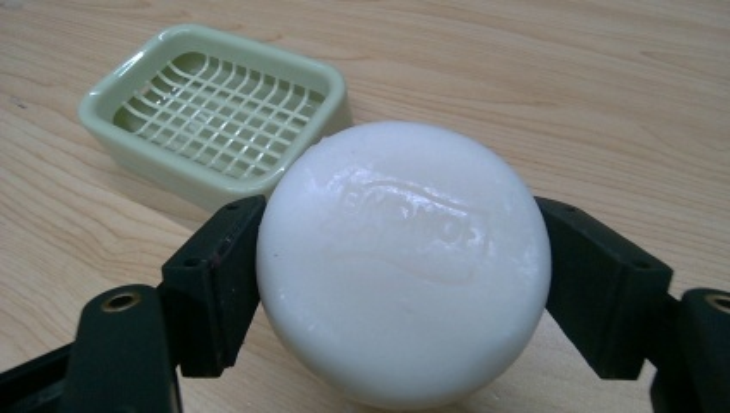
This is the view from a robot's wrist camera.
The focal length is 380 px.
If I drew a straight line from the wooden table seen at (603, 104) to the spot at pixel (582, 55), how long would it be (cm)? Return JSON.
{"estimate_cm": 4.1}
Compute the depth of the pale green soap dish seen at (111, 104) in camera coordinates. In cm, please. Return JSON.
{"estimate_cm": 19.2}
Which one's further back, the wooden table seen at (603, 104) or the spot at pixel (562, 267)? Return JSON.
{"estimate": "wooden table seen at (603, 104)"}
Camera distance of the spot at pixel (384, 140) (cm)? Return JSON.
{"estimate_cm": 8.4}
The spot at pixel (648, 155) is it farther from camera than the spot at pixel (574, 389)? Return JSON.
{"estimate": true}
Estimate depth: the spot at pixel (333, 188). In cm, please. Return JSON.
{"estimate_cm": 8.0}
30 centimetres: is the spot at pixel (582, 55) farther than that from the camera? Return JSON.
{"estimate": false}
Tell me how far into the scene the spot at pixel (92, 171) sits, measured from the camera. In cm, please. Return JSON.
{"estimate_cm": 20.3}
